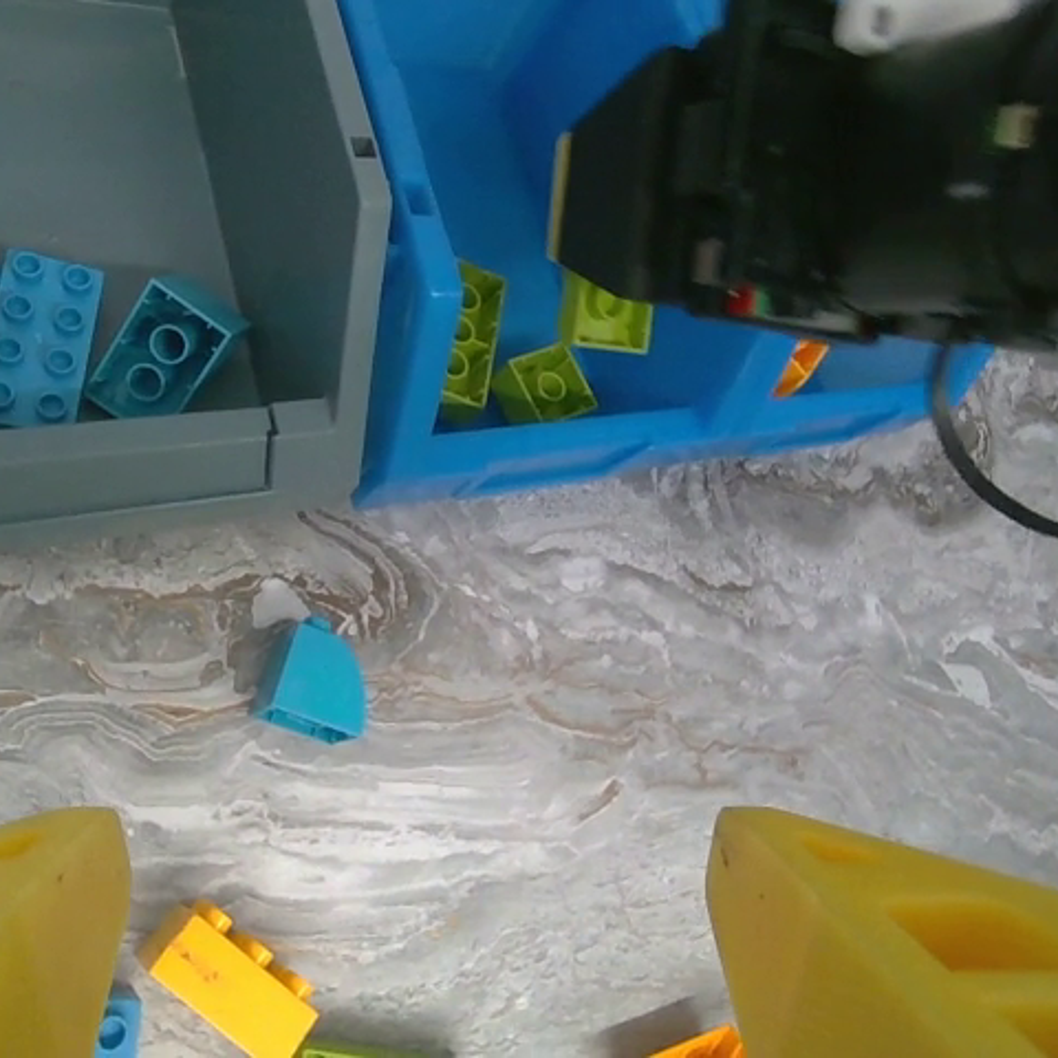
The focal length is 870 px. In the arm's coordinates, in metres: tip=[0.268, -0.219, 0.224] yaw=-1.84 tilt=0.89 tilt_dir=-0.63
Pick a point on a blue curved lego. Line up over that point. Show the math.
Blue curved lego: pixel (314, 684)
Where the gripper would land: (156, 859)
Gap right in the image ≈ 0.039 m
Gap up in the image ≈ 0.053 m
Image right, in the arm's axes = (cos(yaw), sin(yaw)) = (cos(-1.84), sin(-1.84)) = (-0.266, -0.964)
Image up, in the arm's axes = (-sin(yaw), cos(yaw)) = (0.964, -0.266)
Move = gap right × image right + gap up × image up = 0.039 × (-0.266, -0.964) + 0.053 × (0.964, -0.266) = (0.041, -0.052) m
Goal = tip + move = (0.268, -0.219) + (0.041, -0.052) = (0.309, -0.271) m
Length of the move = √(0.041² + (-0.052)²) = 0.066 m
Already lined up (within 0.02 m)? 0.066 ≥ 0.02, so no
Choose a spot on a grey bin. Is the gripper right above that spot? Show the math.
Grey bin: pixel (146, 137)
Where the gripper would land: (156, 859)
Gap right in the image ≈ -0.033 m
Gap up in the image ≈ 0.270 m
Image right, in the arm's axes = (cos(yaw), sin(yaw)) = (cos(-1.84), sin(-1.84)) = (-0.266, -0.964)
Image up, in the arm's axes = (-sin(yaw), cos(yaw)) = (0.964, -0.266)
Move = gap right × image right + gap up × image up = -0.033 × (-0.266, -0.964) + 0.270 × (0.964, -0.266) = (0.269, -0.040) m
Goal = tip + move = (0.268, -0.219) + (0.269, -0.040) = (0.537, -0.259) m
Length of the move = √(0.269² + (-0.040)²) = 0.272 m
Lined up (within 0.02 m)? 0.272 ≥ 0.02, so no
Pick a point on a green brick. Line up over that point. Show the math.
Green brick: pixel (538, 386)
Where the gripper would land: (156, 859)
Gap right in the image ≈ 0.130 m
Gap up in the image ≈ 0.181 m
Image right, in the arm's axes = (cos(yaw), sin(yaw)) = (cos(-1.84), sin(-1.84)) = (-0.266, -0.964)
Image up, in the arm's axes = (-sin(yaw), cos(yaw)) = (0.964, -0.266)
Move = gap right × image right + gap up × image up = 0.130 × (-0.266, -0.964) + 0.181 × (0.964, -0.266) = (0.140, -0.173) m
Goal = tip + move = (0.268, -0.219) + (0.140, -0.173) = (0.408, -0.392) m
Length of the move = √(0.140² + (-0.173)²) = 0.223 m
Already lined up (within 0.02 m)? 0.223 ≥ 0.02, so no
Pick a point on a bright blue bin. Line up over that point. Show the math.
Bright blue bin: pixel (474, 82)
Where the gripper would land: (156, 859)
Gap right in the image ≈ 0.113 m
Gap up in the image ≈ 0.355 m
Image right, in the arm's axes = (cos(yaw), sin(yaw)) = (cos(-1.84), sin(-1.84)) = (-0.266, -0.964)
Image up, in the arm's axes = (-sin(yaw), cos(yaw)) = (0.964, -0.266)
Move = gap right × image right + gap up × image up = 0.113 × (-0.266, -0.964) + 0.355 × (0.964, -0.266) = (0.312, -0.203) m
Goal = tip + move = (0.268, -0.219) + (0.312, -0.203) = (0.580, -0.422) m
Length of the move = √(0.312² + (-0.203)²) = 0.372 m
Already lined up (within 0.02 m)? 0.372 ≥ 0.02, so no
